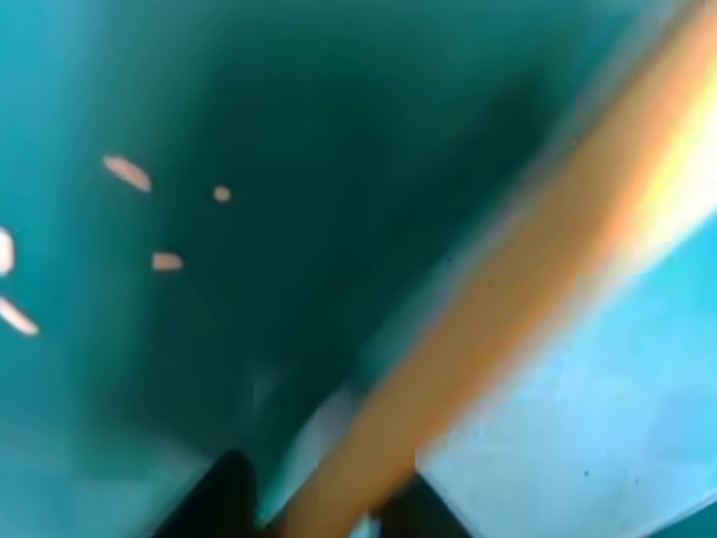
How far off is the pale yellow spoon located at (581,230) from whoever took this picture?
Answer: 0.087 m from the camera.
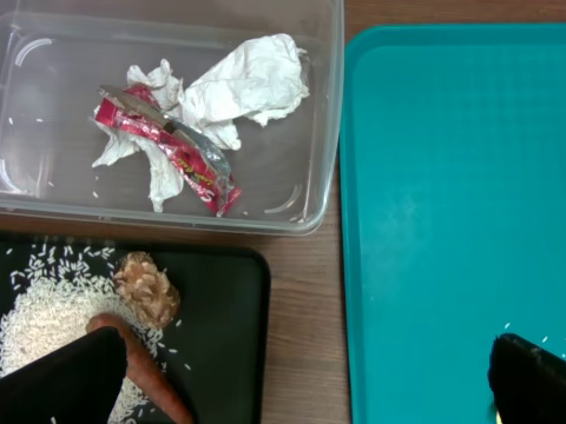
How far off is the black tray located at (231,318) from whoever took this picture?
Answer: 0.345 m from the camera.
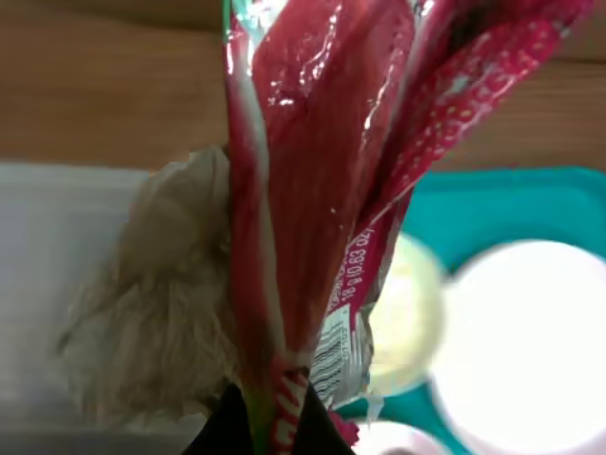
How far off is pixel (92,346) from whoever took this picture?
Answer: 0.300 m from the camera.
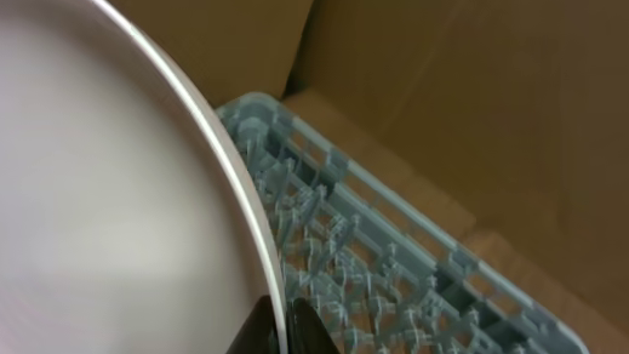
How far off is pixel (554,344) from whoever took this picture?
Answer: 0.425 m from the camera.
